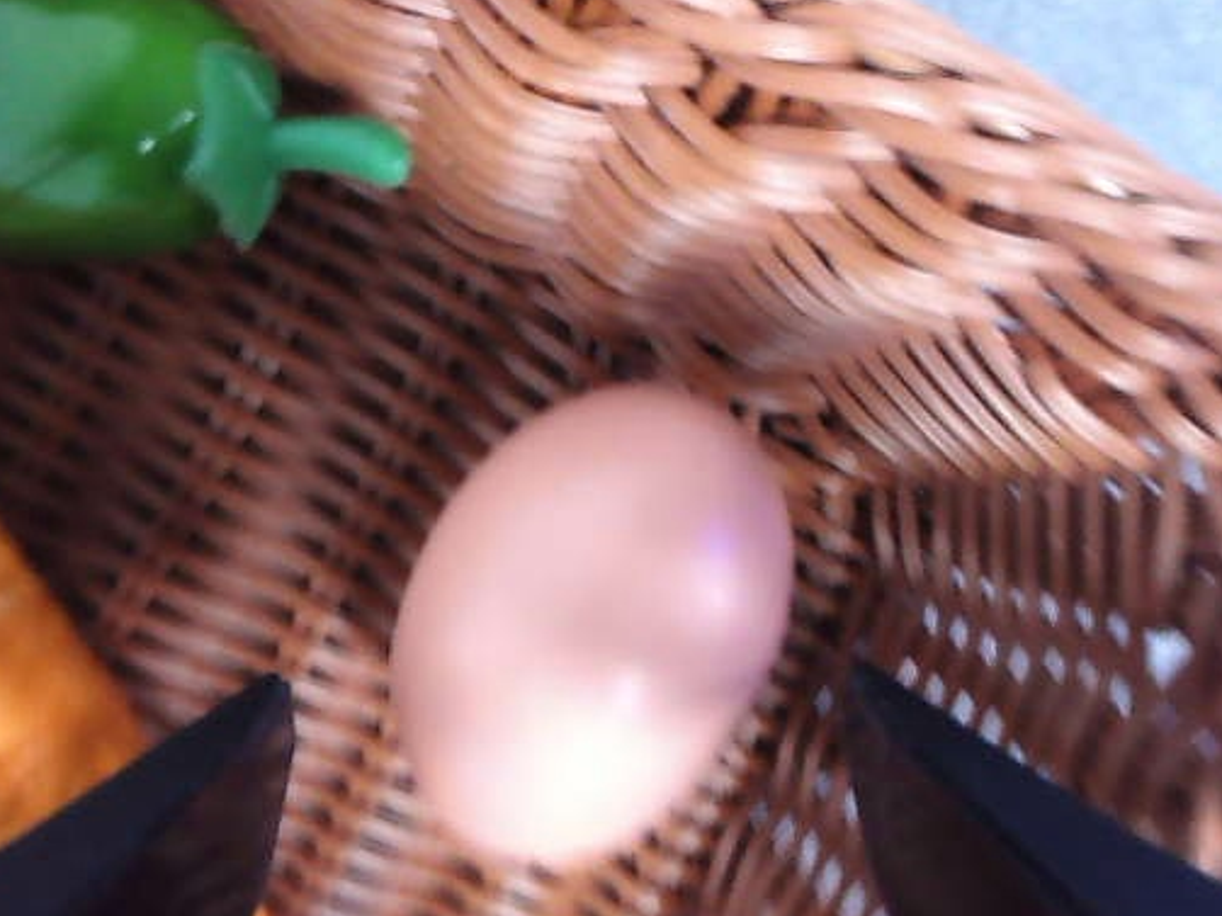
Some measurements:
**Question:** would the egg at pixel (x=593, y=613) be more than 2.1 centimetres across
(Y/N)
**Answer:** Y

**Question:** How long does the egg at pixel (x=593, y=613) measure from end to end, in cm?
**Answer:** around 5.9 centimetres

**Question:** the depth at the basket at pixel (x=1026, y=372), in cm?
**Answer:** 12.2 centimetres from the camera.

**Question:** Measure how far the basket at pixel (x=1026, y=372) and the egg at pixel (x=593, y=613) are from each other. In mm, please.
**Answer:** 55 millimetres

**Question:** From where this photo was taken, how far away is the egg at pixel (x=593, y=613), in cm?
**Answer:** It's 12.1 centimetres away.

